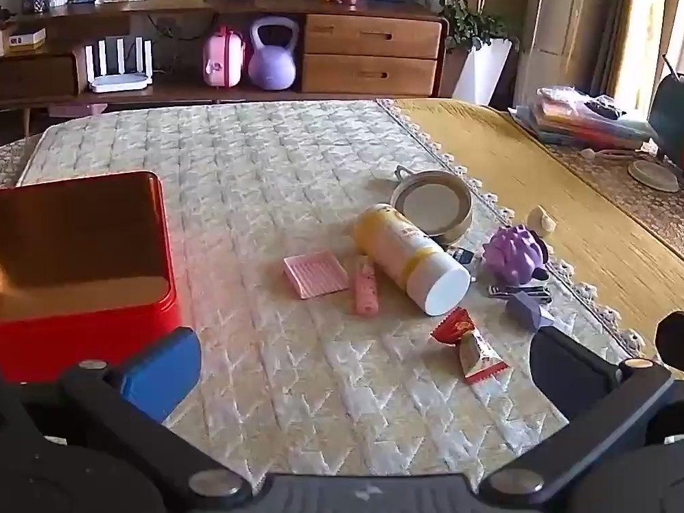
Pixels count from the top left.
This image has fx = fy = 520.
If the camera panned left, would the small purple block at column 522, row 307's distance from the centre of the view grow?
yes
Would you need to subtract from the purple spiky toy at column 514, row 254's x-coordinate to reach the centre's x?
yes
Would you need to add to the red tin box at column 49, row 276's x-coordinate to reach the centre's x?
yes
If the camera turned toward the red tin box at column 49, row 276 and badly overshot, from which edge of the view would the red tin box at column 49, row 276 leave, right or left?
right
